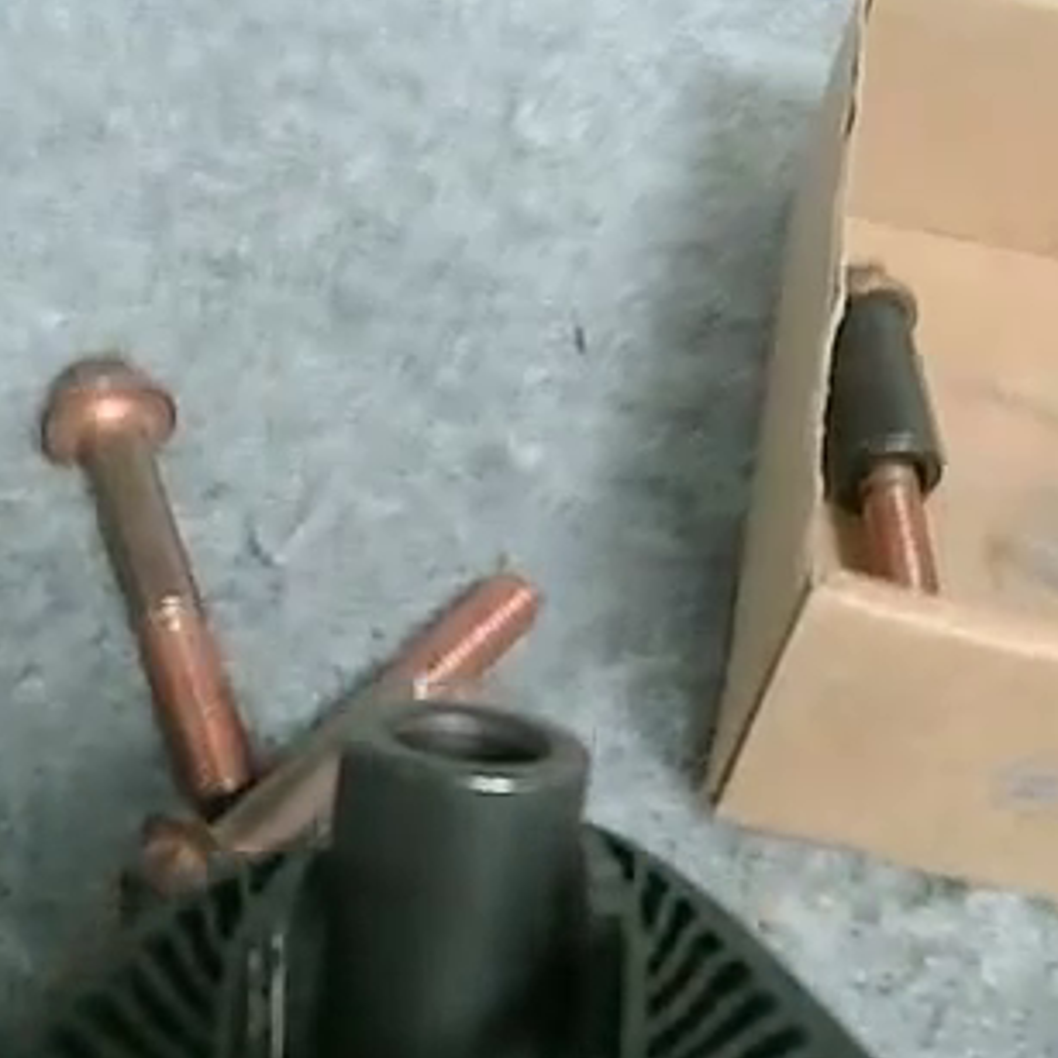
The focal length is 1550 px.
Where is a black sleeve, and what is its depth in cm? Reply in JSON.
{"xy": [415, 990], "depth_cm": 11.4}
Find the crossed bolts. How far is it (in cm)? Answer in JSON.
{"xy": [160, 580], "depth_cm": 21.8}
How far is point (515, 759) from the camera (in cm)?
12.4
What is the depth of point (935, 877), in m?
0.215
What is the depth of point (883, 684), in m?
0.185
